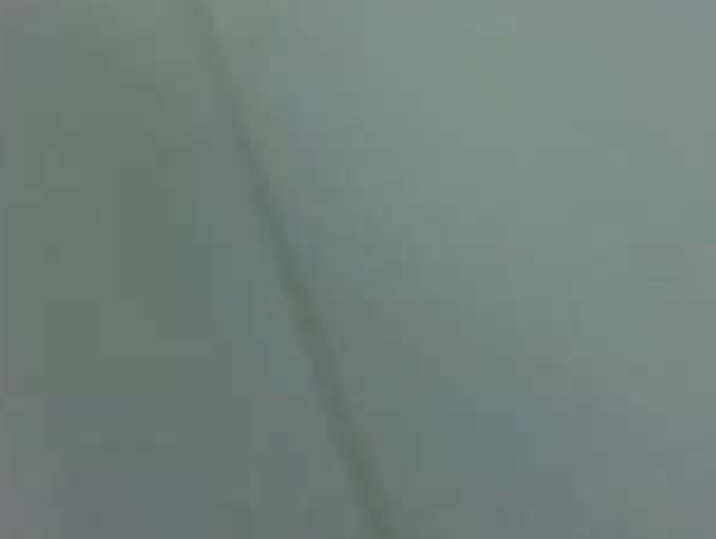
Of the two, the point at (705, 308) and the point at (50, 384), the one nearest the camera is the point at (705, 308).
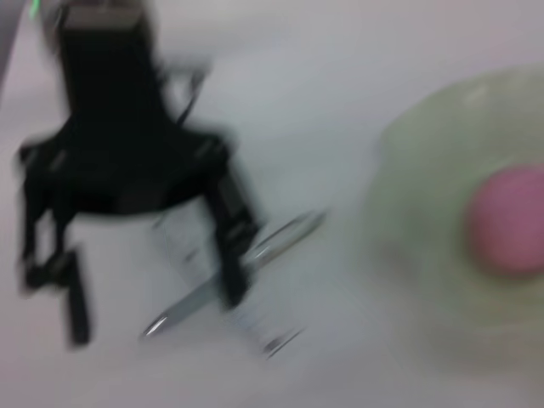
Of the two, the point at (405, 205) and the point at (435, 25), the one nearest the camera is the point at (405, 205).
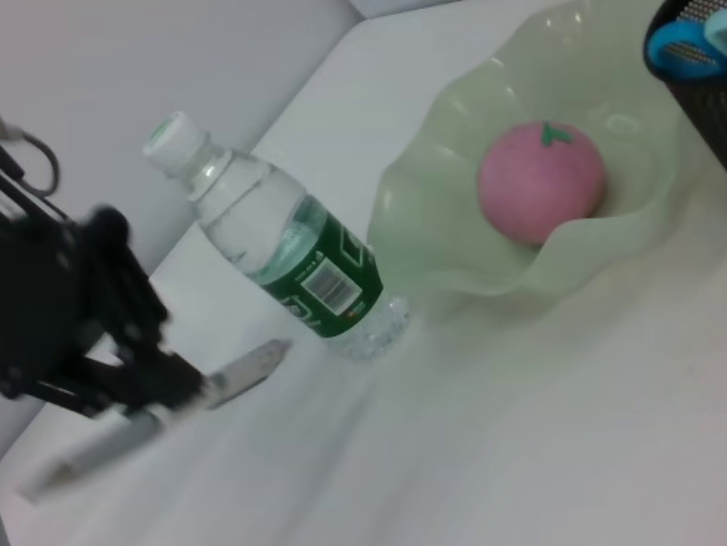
Of the two, the point at (587, 533) and the point at (294, 151), the one nearest the camera is the point at (587, 533).
